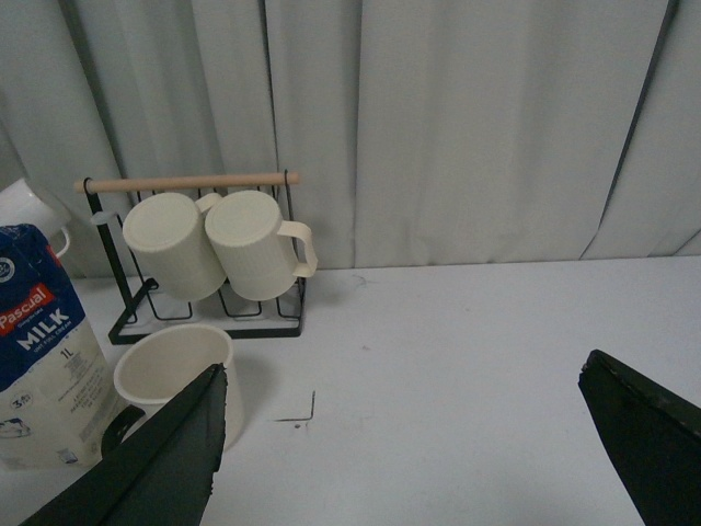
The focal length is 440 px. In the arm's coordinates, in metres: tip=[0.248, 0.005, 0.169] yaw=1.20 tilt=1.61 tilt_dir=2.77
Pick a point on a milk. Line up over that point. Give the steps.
Milk: pixel (44, 351)
Where the gripper would land: below the picture
Error right in the picture ≈ -0.229 m
Error up in the picture ≈ 0.164 m
Picture right, in the arm's axes = (cos(yaw), sin(yaw)) = (cos(1.20), sin(1.20)) = (0.362, 0.932)
Picture up, in the arm's axes = (-sin(yaw), cos(yaw)) = (-0.932, 0.362)
Move = error right × picture right + error up × picture up = -0.229 × (0.362, 0.932) + 0.164 × (-0.932, 0.362) = (-0.236, -0.154) m
Goal = tip + move = (0.248, 0.005) + (-0.236, -0.154) = (0.012, -0.149) m
Length of the move = √((-0.236)² + (-0.154)²) = 0.282 m
Lined up before moving (within 0.02 m)? 0.282 ≥ 0.02, so no
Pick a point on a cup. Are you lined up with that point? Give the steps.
Cup: pixel (176, 367)
Where the gripper would land: below the picture
Error right in the picture ≈ -0.173 m
Error up in the picture ≈ 0.229 m
Picture right, in the arm's axes = (cos(yaw), sin(yaw)) = (cos(1.20), sin(1.20)) = (0.362, 0.932)
Picture up, in the arm's axes = (-sin(yaw), cos(yaw)) = (-0.932, 0.362)
Move = error right × picture right + error up × picture up = -0.173 × (0.362, 0.932) + 0.229 × (-0.932, 0.362) = (-0.276, -0.078) m
Goal = tip + move = (0.248, 0.005) + (-0.276, -0.078) = (-0.028, -0.073) m
Length of the move = √((-0.276)² + (-0.078)²) = 0.287 m
Lined up (within 0.02 m)? 0.287 ≥ 0.02, so no
